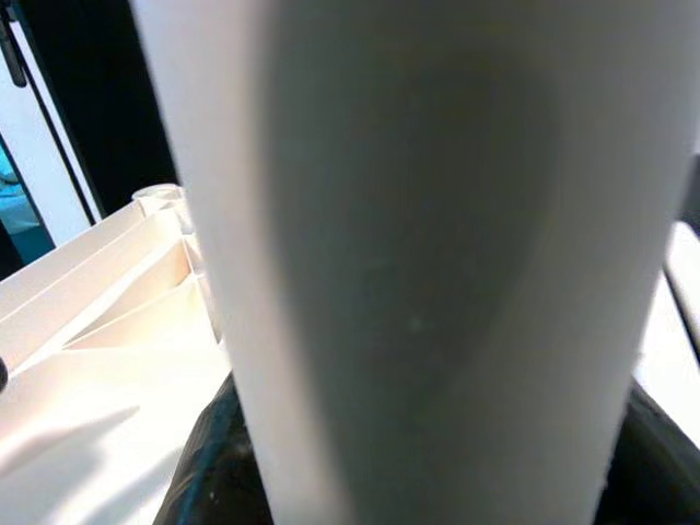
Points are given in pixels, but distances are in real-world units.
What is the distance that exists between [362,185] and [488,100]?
0.042 ft

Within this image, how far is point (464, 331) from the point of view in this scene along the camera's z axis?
1.78 inches

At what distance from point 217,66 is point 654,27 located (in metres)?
0.04

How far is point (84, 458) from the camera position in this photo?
209 millimetres

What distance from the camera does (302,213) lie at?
0.140 feet

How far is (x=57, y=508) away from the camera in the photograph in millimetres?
184

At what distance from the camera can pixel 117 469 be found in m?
0.20

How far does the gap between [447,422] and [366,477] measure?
0.01 meters

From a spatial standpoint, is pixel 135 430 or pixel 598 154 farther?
pixel 135 430

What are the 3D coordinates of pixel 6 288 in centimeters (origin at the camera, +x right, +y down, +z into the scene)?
(-25.1, 2.3, 31.8)

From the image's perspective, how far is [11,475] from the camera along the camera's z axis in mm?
201

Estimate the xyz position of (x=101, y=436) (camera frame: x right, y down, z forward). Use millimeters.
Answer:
(-127, 91, 222)

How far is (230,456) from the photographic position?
2.39 inches

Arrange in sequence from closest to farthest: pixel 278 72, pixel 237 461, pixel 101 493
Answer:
1. pixel 278 72
2. pixel 237 461
3. pixel 101 493

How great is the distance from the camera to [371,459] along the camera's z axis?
0.05 m

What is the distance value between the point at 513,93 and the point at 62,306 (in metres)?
0.36

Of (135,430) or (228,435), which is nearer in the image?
(228,435)

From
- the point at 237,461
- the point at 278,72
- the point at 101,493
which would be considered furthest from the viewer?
the point at 101,493

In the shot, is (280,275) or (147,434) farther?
(147,434)

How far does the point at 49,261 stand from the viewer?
36.1cm

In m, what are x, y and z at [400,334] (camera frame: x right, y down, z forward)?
(0.005, 0.008, 0.045)
